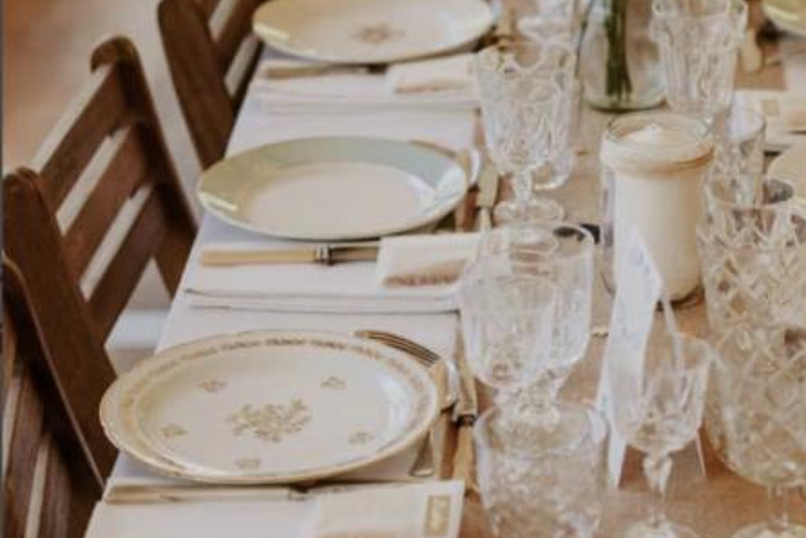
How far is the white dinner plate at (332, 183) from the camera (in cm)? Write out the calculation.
Edge pixels: (197, 190), (468, 190)
Real size ≈ 28.5 cm
Size in pixels = 468 - 197 = 271 px
Focal length ≈ 2150 px
Distance = focal length · real size / size in pixels = 2150 · 28.5 / 271 = 226.1 cm
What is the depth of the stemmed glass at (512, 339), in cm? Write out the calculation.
Edge pixels: (500, 252), (500, 404)
Real size ≈ 12.3 cm
Size in pixels = 404 - 252 = 152 px
Distance = focal length · real size / size in pixels = 2150 · 12.3 / 152 = 174.0 cm
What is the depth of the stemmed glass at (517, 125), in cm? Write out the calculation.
Edge pixels: (519, 52), (519, 226)
Real size ≈ 17.4 cm
Size in pixels = 226 - 52 = 174 px
Distance = focal length · real size / size in pixels = 2150 · 17.4 / 174 = 215.0 cm
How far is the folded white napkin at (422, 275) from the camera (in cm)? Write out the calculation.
Edge pixels: (376, 258), (474, 258)
Real size ≈ 9.3 cm
Size in pixels = 474 - 376 = 98 px
Distance = focal length · real size / size in pixels = 2150 · 9.3 / 98 = 204.0 cm
